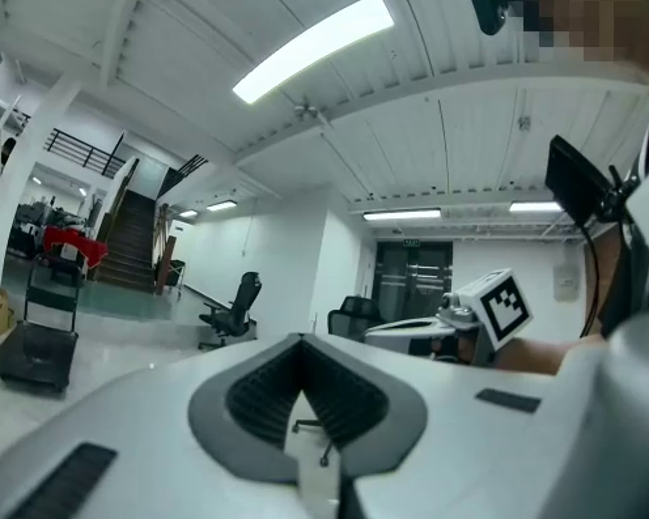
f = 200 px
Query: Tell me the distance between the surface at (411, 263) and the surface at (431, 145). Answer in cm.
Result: roughly 326.6 cm
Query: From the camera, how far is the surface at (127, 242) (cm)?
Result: roughly 345.4 cm
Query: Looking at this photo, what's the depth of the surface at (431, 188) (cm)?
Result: roughly 275.8 cm
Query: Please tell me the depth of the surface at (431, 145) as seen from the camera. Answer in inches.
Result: roughly 75.0 in
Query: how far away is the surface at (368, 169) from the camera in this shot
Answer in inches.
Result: roughly 101.1 in
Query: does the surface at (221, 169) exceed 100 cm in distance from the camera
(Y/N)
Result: Y
